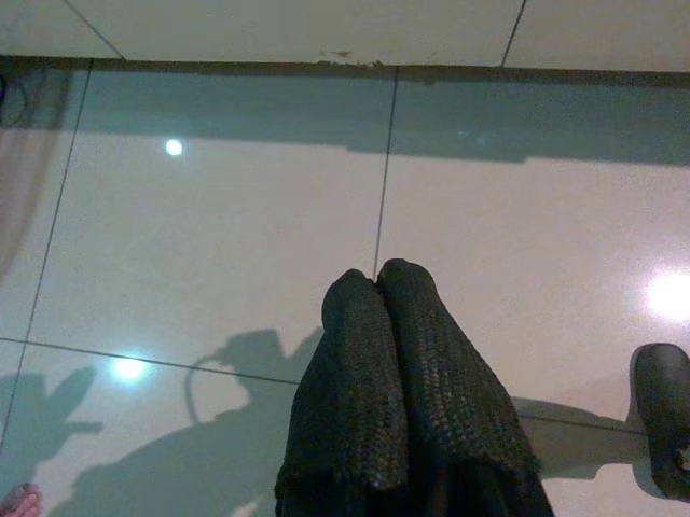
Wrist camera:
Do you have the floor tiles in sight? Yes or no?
yes
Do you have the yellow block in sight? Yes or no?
no
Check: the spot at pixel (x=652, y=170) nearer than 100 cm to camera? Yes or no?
yes
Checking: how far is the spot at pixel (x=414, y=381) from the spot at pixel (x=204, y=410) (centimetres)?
approx. 66.2 cm
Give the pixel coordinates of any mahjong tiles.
not in frame
